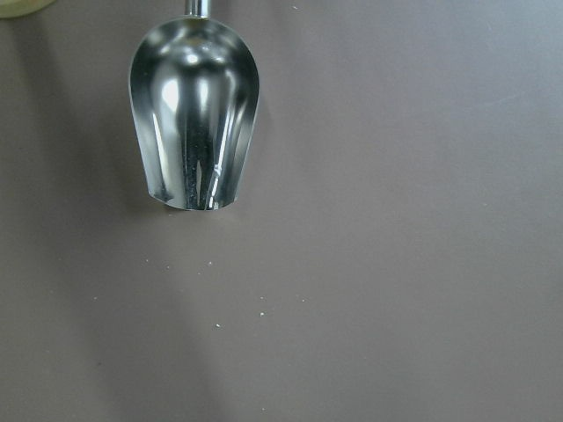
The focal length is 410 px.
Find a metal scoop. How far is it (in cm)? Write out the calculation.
Position in the image: (194, 74)
Endpoints: (132, 105), (256, 105)
Span in the image = 256 - 132 = 124 px
Actual span: about 9.4 cm
Distance from the camera = focal length * actual span / span in the image = 410 * 9.4 / 124 = 31.1 cm
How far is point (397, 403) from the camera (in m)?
0.375
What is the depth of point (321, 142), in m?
0.355
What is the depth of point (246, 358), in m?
0.362
